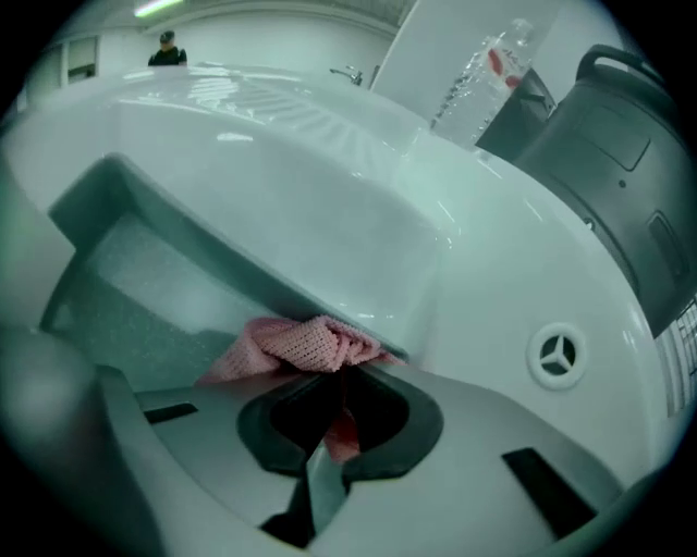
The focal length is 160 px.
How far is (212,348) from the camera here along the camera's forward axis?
0.221 feet

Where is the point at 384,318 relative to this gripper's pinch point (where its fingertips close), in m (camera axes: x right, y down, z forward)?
(0.035, -0.022, 0.010)

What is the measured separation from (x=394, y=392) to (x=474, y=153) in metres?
0.275

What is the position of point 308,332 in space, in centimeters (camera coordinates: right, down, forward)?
(-2.2, 3.3, 9.2)

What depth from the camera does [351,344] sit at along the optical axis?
0.101 meters

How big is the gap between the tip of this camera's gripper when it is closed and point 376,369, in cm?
3.0

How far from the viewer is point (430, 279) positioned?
4.50 inches

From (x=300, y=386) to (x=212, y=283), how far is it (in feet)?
0.227

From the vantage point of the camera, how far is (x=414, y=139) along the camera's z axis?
7.23 inches

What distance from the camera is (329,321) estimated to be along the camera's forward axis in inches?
3.93

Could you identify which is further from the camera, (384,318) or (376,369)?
(384,318)

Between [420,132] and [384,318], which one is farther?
[420,132]

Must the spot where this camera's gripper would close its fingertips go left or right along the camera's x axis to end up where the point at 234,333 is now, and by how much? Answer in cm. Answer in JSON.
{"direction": "left", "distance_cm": 6.4}

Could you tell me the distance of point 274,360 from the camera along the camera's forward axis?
0.088 m

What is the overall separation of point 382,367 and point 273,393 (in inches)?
2.49

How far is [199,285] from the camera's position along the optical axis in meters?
0.067

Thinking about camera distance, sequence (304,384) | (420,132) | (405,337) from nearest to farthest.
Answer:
(304,384)
(405,337)
(420,132)

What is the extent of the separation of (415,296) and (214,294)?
0.128 metres

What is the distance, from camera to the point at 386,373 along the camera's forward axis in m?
0.083

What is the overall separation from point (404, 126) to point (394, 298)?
24.4cm

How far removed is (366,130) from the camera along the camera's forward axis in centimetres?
18.4

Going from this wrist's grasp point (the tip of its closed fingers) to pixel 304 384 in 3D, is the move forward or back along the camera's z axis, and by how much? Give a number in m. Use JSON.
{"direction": "back", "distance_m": 0.031}

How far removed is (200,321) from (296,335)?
5.2 cm

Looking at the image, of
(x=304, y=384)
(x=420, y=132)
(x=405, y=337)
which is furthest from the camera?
(x=420, y=132)

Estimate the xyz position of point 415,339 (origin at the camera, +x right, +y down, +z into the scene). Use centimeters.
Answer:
(4.9, 4.6, 10.9)

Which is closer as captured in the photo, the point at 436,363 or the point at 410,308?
the point at 436,363

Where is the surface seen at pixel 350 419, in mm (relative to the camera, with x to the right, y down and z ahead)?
(2, 105, 99)
